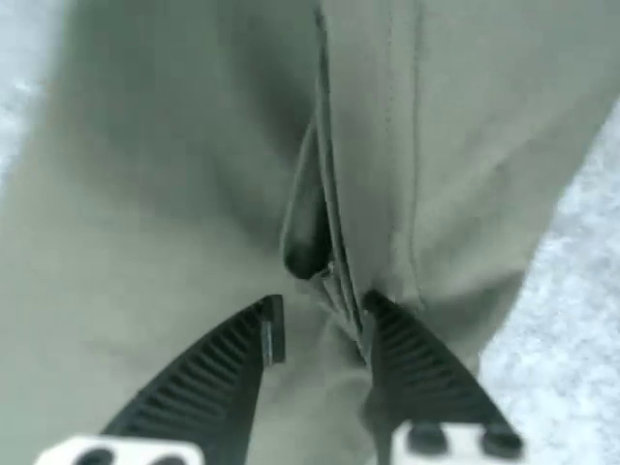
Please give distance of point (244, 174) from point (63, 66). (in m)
~0.057 meters
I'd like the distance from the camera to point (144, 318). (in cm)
Maybe 14.6 centimeters.
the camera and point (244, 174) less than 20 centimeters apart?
yep
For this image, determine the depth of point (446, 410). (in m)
It's roughly 0.083 meters from the lens.
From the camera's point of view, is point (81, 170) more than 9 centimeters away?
yep
